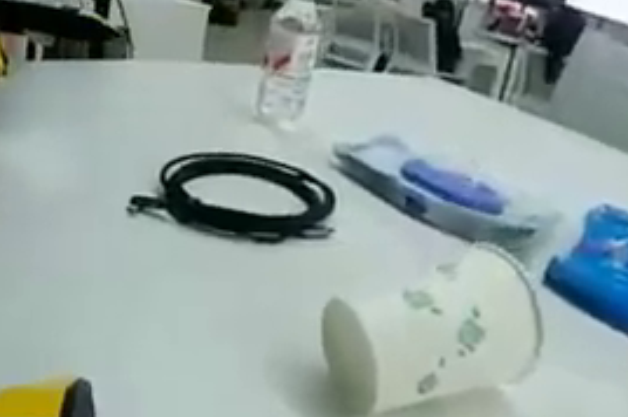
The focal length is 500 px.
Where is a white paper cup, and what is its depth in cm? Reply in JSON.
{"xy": [462, 329], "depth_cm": 19.8}
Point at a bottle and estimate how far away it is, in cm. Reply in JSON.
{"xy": [291, 52], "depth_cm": 55.4}
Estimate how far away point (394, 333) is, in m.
0.189
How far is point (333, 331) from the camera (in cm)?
20.9
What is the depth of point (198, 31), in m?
2.149
